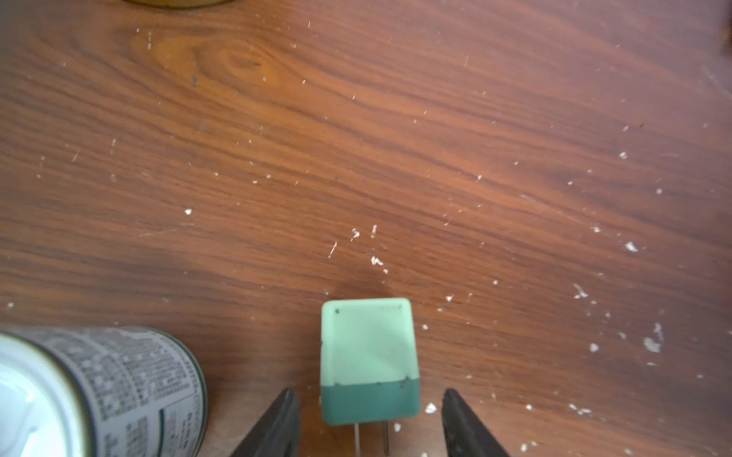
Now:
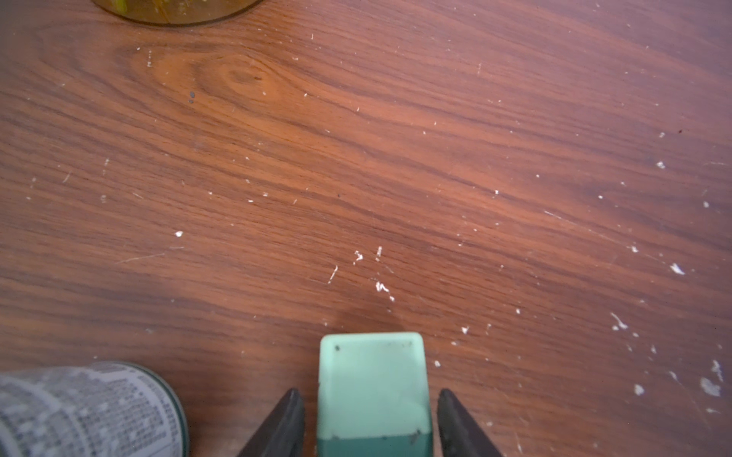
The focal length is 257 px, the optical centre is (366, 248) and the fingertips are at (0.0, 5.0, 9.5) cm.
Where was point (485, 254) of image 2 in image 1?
[468, 233]
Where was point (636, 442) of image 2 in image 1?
[589, 390]
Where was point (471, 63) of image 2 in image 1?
[458, 56]
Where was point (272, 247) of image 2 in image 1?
[275, 224]
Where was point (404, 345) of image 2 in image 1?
[394, 308]
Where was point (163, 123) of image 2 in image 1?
[167, 106]
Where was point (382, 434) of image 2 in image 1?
[377, 380]
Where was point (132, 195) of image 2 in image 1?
[141, 175]
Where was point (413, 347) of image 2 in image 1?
[402, 309]
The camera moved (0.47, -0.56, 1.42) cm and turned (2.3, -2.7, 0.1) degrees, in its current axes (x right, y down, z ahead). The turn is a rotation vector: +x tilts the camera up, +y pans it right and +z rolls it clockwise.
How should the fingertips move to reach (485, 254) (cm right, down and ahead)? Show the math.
Match in image 1: (468, 233)
Lens distortion: small, but non-square pixels can throw off triangulation
Depth by eye ~ 13.9 cm
Right of the camera = (x - centre x) * depth / focal length = (485 - 366) * 13.9 / 257 = 6.4 cm
Down from the camera = (y - centre y) * depth / focal length = (254 - 248) * 13.9 / 257 = 0.3 cm
From the fingertips = (right, down, depth) - fingertips = (6.4, 0.3, 13.9) - (0.0, 5.0, 9.5) = (6.4, -4.7, 4.4) cm
Would the fingertips close on that exact spot? no
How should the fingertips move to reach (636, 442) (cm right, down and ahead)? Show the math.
Match in image 1: (589, 390)
Lens distortion: small
Corrected for the turn = (589, 390) rotated by (-2.3, 2.7, -0.1) degrees = (617, 410)
Disparity in y = 410 - 442 = -32 px
Pixels from centre = 410 - 248 = 162 px
Depth = (focal length * move down - pixels from centre * move ahead) / disparity = (257 * (-0.56) - 162 * 1.42) / (-32) = (-143.92 - 230.04) / (-32) = -373.96 / (-32) = 11.7 cm
Right of the camera ~ 12.4 cm
Down from the camera ~ 8.3 cm
From the fingertips = (right, down, depth) - fingertips = (12.4, 8.3, 11.7) - (0.0, 5.0, 9.5) = (12.4, 3.3, 2.2) cm
Would the fingertips close on that exact spot? no
